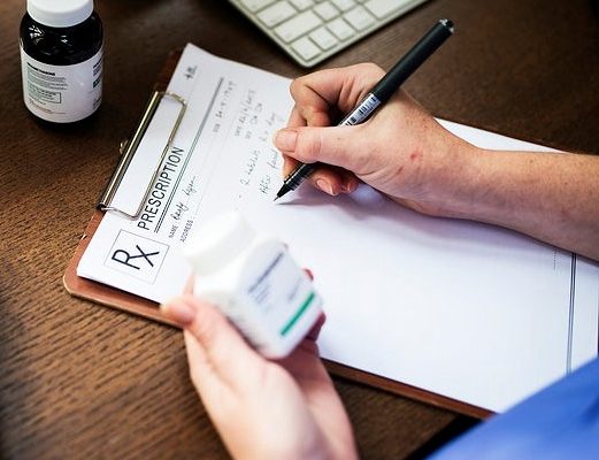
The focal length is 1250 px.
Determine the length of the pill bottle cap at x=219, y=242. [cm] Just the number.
3.3
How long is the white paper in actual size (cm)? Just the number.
27.6
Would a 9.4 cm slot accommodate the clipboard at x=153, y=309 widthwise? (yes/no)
no
